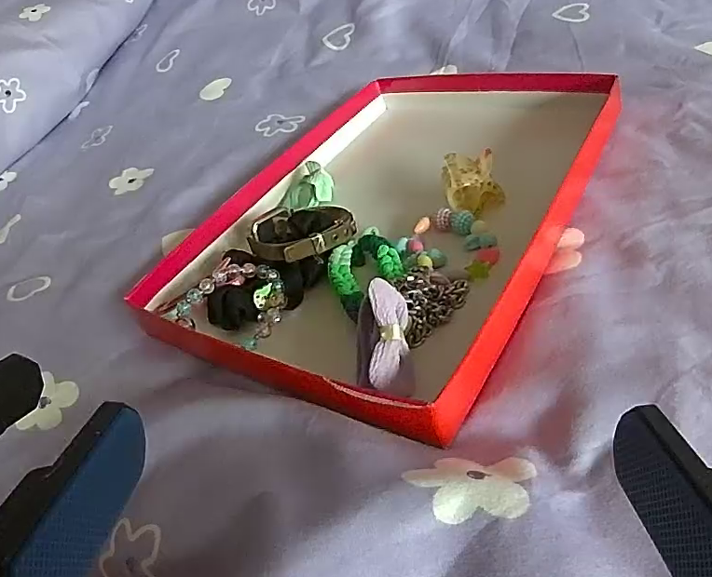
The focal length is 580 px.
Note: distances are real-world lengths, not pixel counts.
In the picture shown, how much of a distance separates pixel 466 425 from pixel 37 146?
652 millimetres

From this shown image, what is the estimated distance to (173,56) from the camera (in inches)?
26.13

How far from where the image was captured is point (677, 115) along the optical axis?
330 mm

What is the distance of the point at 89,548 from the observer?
8.2 centimetres

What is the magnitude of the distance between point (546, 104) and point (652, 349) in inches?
9.35

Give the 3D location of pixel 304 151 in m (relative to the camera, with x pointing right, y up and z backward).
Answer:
(-0.039, 0.102, -0.419)

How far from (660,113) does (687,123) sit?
24 millimetres

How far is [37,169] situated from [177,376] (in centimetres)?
43.1

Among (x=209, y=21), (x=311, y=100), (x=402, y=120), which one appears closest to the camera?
(x=402, y=120)

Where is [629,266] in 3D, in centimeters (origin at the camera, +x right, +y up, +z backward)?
(13.0, 0.9, -25.2)

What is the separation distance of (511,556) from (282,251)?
21.0 cm

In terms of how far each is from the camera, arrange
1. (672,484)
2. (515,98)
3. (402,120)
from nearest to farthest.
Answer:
(672,484) < (515,98) < (402,120)

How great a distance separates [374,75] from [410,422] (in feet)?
1.280

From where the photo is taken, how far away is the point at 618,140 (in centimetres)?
33.4

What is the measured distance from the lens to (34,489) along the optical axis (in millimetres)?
78

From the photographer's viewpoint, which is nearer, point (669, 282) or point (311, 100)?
point (669, 282)

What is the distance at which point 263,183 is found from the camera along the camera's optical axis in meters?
0.394

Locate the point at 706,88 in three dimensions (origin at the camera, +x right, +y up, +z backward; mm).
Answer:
(250, 138, -335)

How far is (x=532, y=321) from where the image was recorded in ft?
0.796

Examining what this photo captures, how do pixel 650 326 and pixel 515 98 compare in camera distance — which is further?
pixel 515 98

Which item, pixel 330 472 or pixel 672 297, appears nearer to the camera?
pixel 330 472

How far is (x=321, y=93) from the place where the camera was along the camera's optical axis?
1.681 ft

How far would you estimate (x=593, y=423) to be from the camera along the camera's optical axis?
19.2cm
